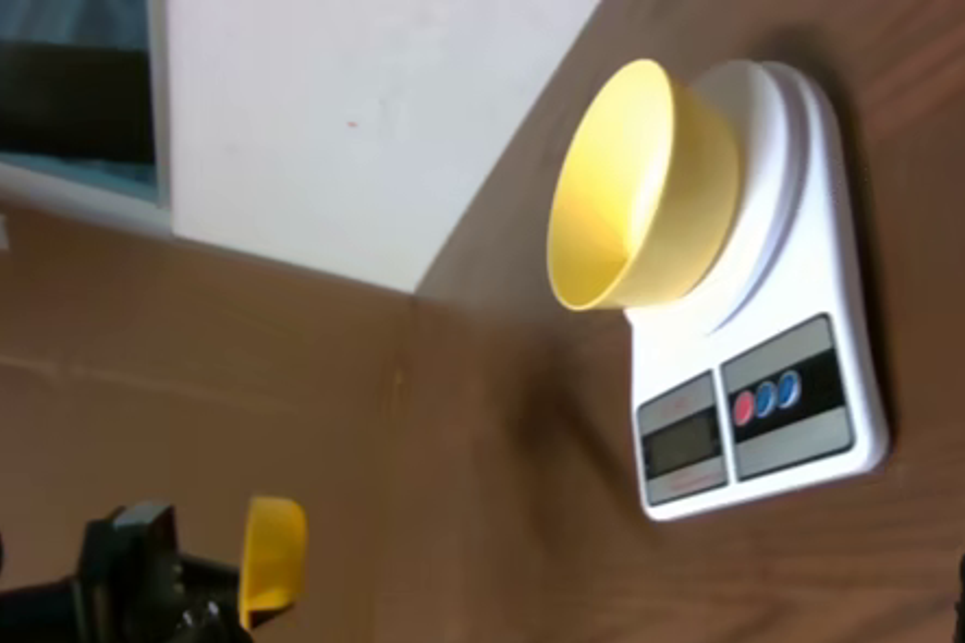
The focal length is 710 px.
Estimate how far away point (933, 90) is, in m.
0.277
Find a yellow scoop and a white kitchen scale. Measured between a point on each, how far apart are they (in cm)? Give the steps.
Yellow scoop: at (678, 184), depth ≈ 28.9 cm
White kitchen scale: at (759, 423), depth ≈ 30.4 cm
Difference across the image ≈ 10.5 cm
Depth difference = 30.4 − 28.9 = 1.5 cm
Straight-line distance = √(difference across the image² + depth difference²) = √(10.5² + 1.5²) = 10.6 cm
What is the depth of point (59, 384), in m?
0.891
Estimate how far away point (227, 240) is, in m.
1.014
